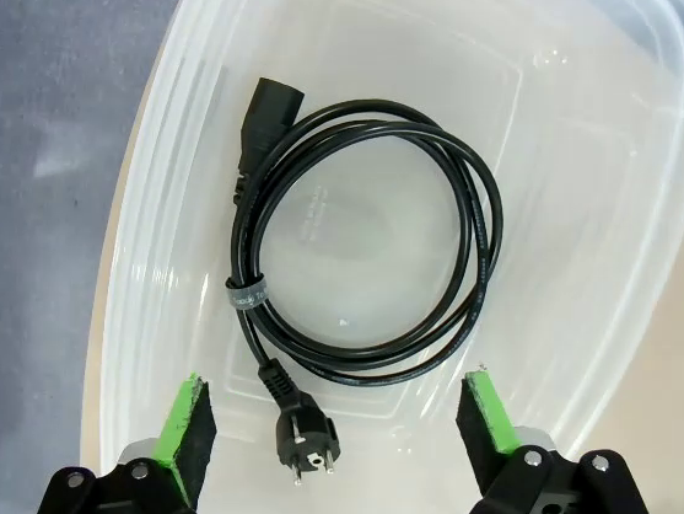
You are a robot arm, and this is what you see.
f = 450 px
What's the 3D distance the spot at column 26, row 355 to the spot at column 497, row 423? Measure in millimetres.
1432 millimetres
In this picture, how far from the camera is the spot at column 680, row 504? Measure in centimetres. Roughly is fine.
50 centimetres
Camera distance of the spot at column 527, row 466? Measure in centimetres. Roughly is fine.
9 centimetres
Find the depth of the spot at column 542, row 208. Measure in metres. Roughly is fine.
0.26 metres
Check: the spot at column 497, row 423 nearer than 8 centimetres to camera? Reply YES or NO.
NO
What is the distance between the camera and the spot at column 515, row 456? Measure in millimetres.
97 millimetres
